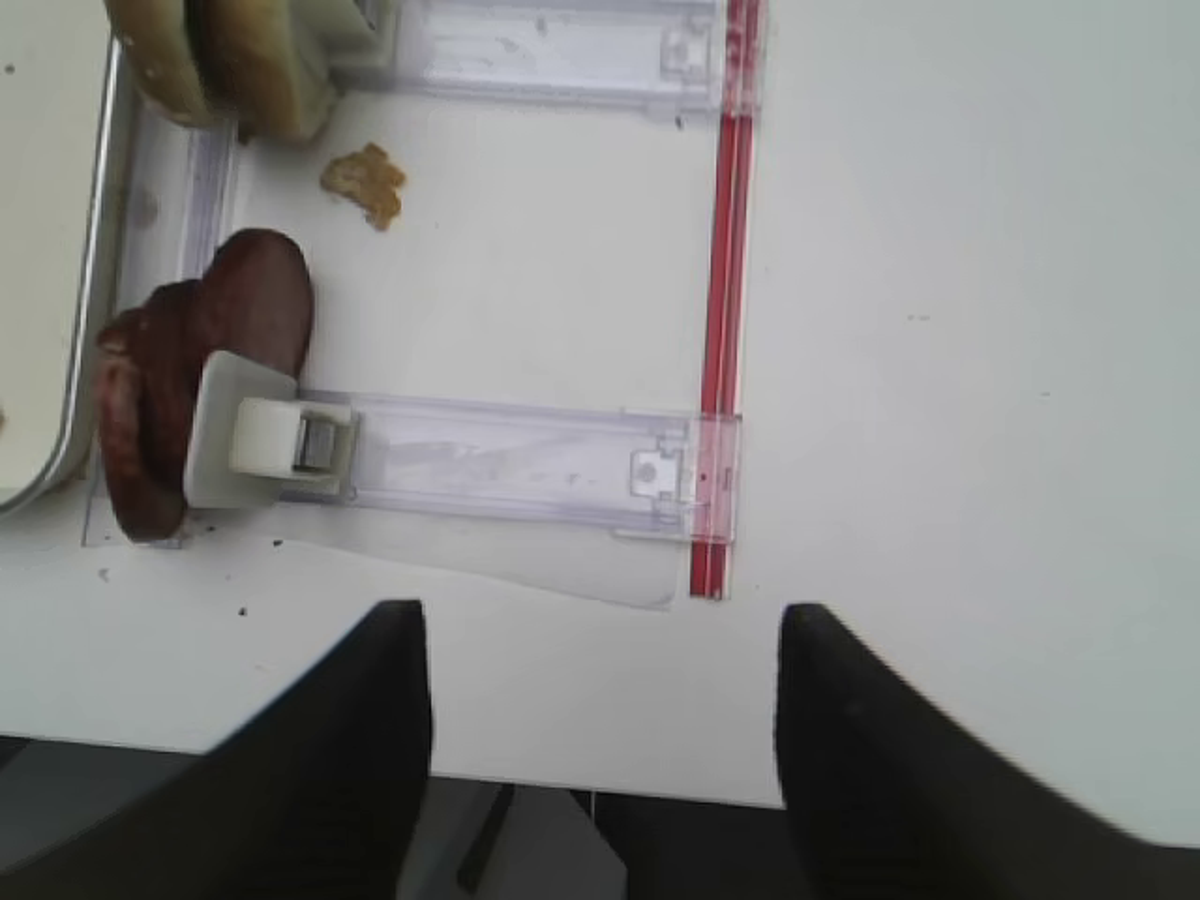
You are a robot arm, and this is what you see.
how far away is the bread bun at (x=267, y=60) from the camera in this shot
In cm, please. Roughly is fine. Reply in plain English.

The camera's distance to the bread bun at (x=267, y=60) comes out to 23cm.

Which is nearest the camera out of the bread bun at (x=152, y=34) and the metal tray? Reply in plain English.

Looking at the bread bun at (x=152, y=34) and the metal tray, what sits nearer the lens is the bread bun.

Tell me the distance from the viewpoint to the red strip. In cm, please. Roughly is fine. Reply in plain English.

Looking through the camera, the red strip is about 28cm away.

